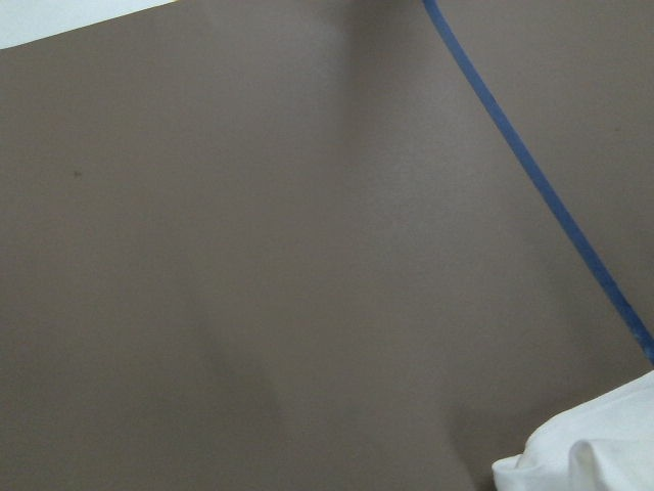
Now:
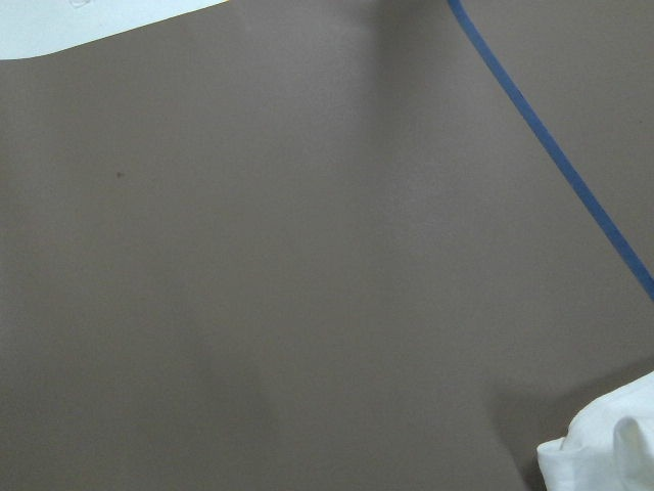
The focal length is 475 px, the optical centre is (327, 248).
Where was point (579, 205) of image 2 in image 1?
[548, 214]
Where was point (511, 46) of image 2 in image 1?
[486, 48]
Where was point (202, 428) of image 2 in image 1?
[149, 439]
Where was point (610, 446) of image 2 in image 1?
[565, 467]
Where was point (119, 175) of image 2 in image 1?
[75, 175]
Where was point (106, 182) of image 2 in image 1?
[62, 182]
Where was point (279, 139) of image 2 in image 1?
[242, 141]
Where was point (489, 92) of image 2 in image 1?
[461, 96]
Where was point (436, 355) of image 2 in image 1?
[394, 367]
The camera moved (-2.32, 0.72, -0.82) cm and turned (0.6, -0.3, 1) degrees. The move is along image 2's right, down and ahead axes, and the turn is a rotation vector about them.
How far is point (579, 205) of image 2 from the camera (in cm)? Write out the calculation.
In image 1: (548, 214)
Lens distortion: small
Corrected for the turn = (548, 214) rotated by (-0.6, 0.3, -1) degrees = (550, 215)
Parallax in x = 550 - 579 = -29 px
Pixels from centre = 550 - 327 = 223 px
Depth = (focal length * move right - pixels from centre * move ahead) / parallax = (475 * (-2.32) - 223 * (-0.82)) / (-29) = (-1102 - (-182.86)) / (-29) = -919.14 / (-29) = 31.7 cm
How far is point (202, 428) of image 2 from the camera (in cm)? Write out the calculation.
In image 1: (149, 439)
Lens distortion: small
Corrected for the turn = (149, 439) rotated by (-0.6, 0.3, -1) degrees = (154, 447)
Parallax in x = 154 - 202 = -48 px
Pixels from centre = 154 - 327 = -173 px
Depth = (focal length * move right - pixels from centre * move ahead) / parallax = (475 * (-2.32) - (-173) * (-0.82)) / (-48) = (-1102 - 141.86) / (-48) = -1243.86 / (-48) = 25.9 cm
